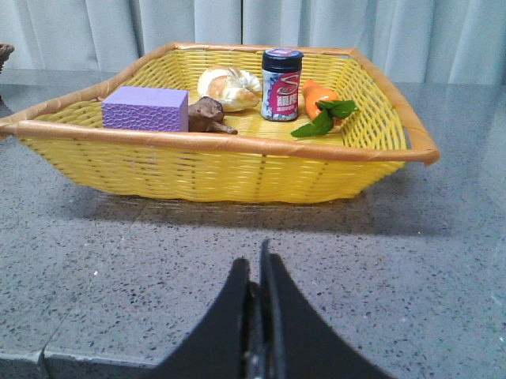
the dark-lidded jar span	3.3 inches.
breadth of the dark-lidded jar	1.6 inches.
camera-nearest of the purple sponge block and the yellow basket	The yellow basket.
